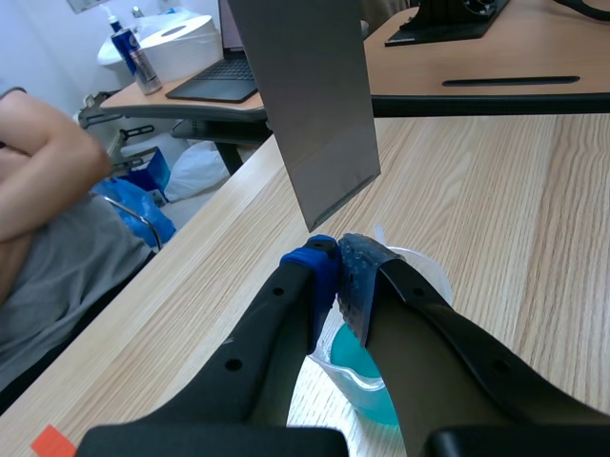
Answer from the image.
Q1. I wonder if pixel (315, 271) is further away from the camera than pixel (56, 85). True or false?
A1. false

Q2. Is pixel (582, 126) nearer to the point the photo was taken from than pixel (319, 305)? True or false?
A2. false

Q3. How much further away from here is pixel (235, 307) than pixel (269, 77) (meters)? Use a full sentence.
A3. With pixel (269, 77) set to zero depth, pixel (235, 307) sits at 0.256 m.

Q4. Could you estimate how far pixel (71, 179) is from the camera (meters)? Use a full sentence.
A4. The camera sees pixel (71, 179) at a depth of 0.596 m.

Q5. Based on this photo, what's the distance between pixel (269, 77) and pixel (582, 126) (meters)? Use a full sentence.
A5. The Euclidean distance from pixel (269, 77) to pixel (582, 126) measures 0.449 m.

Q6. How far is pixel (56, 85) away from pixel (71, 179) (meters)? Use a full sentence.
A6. Between pixel (56, 85) and pixel (71, 179), the distance is 1.850 m.

